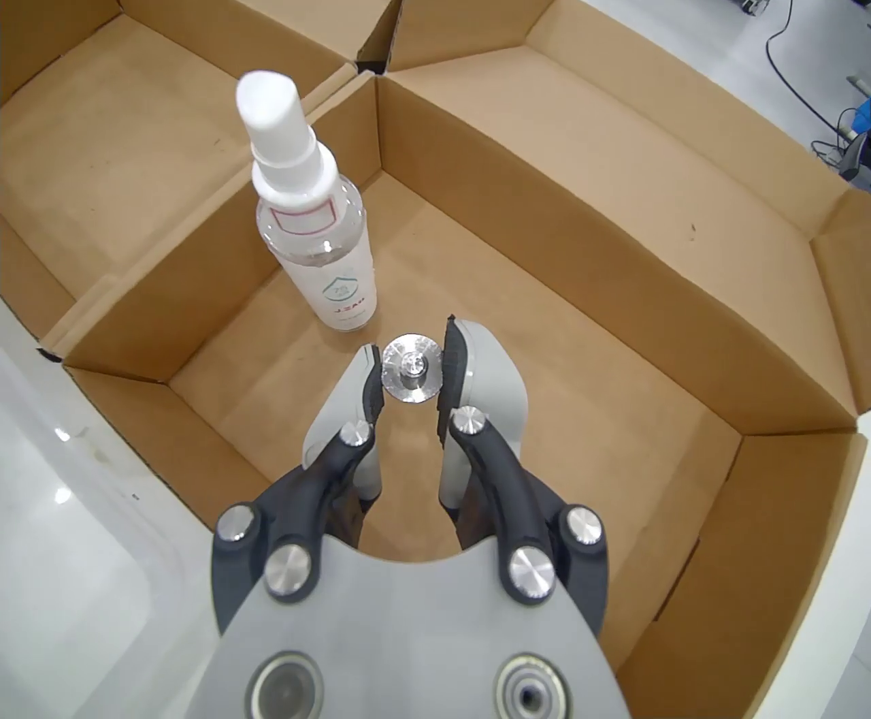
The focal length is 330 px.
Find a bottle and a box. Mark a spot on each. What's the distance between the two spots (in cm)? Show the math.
Bottle: pixel (309, 210), depth ≈ 10.0 cm
Box: pixel (667, 268), depth ≈ 15.3 cm
Gap across the image ≈ 15.5 cm
Depth gap = 15.3 - 10.0 = 5.3 cm
Total distance = √(gap across the image² + depth gap²) = √(15.5² + 5.3²) = 16.4 cm
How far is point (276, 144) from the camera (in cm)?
8.1
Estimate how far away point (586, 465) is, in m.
0.19
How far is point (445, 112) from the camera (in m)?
0.17
